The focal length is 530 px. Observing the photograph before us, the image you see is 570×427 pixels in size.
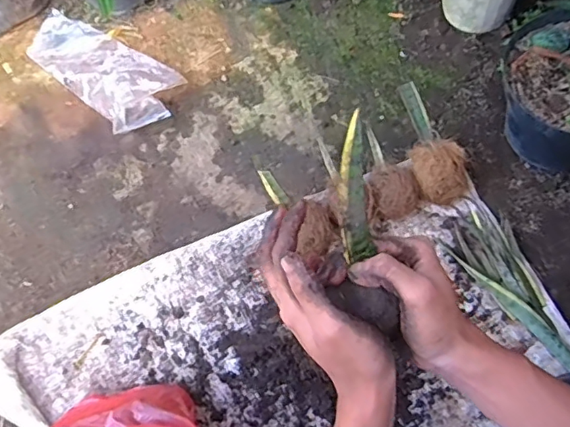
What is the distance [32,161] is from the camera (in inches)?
45.80

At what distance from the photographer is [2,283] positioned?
1.045 meters

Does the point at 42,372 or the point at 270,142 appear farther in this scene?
the point at 270,142

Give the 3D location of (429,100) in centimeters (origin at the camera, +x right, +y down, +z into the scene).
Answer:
(31.4, -24.4, 111.6)

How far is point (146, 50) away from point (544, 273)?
98.3 centimetres

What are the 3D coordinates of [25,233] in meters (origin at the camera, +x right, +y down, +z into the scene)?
(-0.499, 0.040, 1.090)

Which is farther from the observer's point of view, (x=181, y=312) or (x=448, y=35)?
(x=448, y=35)

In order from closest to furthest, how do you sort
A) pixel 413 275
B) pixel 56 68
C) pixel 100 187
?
1. pixel 413 275
2. pixel 100 187
3. pixel 56 68

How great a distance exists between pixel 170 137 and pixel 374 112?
43.8cm

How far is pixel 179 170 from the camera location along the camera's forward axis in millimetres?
1107

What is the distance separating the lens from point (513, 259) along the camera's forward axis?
0.924m

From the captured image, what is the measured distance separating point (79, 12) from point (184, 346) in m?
0.863

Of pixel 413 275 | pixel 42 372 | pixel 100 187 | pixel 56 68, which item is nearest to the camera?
pixel 413 275

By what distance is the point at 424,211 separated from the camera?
99.6 cm

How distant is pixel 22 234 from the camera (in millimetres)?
1090

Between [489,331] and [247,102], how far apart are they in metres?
0.693

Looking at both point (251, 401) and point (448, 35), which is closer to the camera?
point (251, 401)

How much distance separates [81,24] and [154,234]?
0.562 meters

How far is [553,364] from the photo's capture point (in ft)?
2.719

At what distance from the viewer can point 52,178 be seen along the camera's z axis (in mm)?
1137

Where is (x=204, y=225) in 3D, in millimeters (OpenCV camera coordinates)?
(-151, 25, 1041)

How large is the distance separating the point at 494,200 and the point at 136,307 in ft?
2.329

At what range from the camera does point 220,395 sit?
0.918 metres
